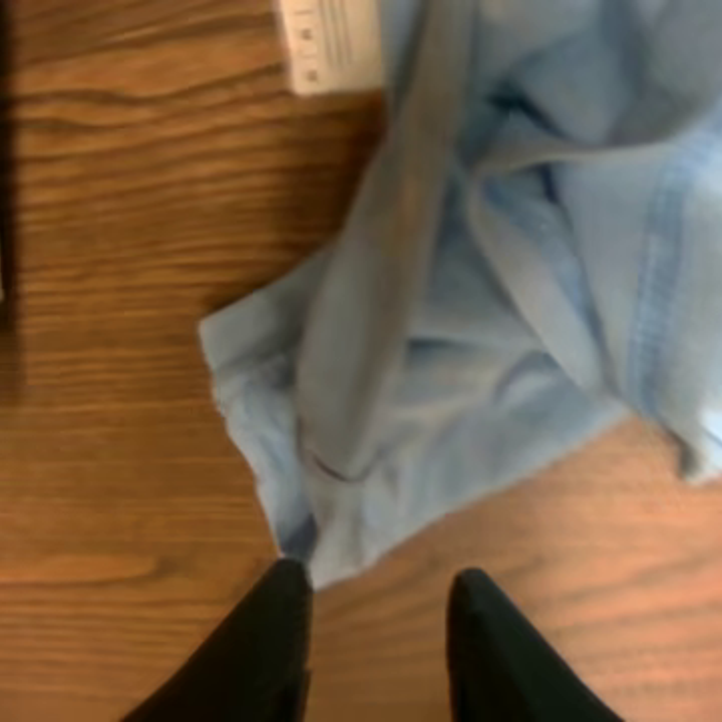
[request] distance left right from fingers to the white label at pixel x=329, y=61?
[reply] 1.2cm left.
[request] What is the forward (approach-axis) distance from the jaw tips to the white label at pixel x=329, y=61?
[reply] The white label at pixel x=329, y=61 is 9.3cm ahead.
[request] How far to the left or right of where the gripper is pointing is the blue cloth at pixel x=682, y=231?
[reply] 6.9cm right, more or less.
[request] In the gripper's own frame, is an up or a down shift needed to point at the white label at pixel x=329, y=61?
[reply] Move up.
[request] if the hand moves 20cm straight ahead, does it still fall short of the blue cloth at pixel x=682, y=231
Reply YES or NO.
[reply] NO.
